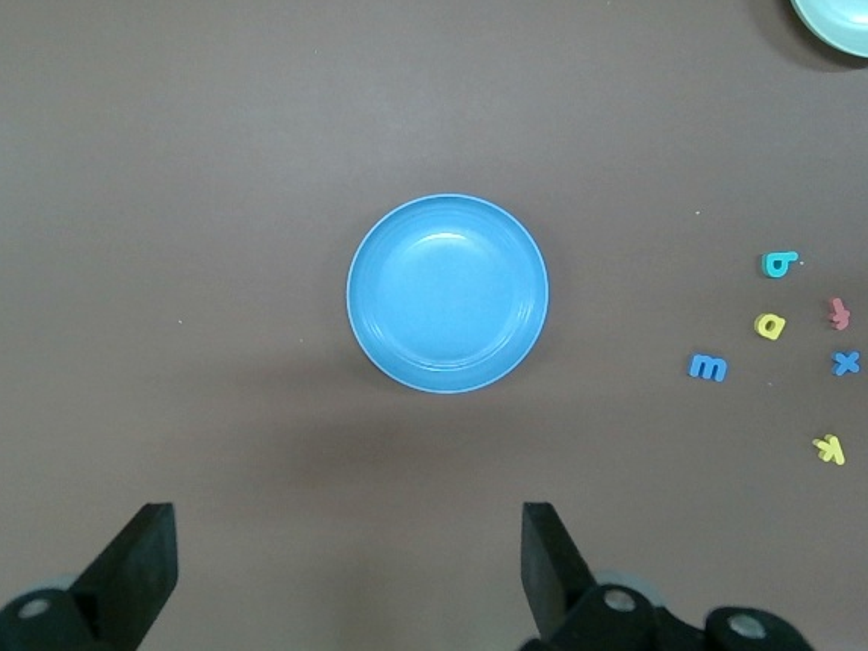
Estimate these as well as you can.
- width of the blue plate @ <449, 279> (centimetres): 19.6
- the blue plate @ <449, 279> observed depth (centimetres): 59.1
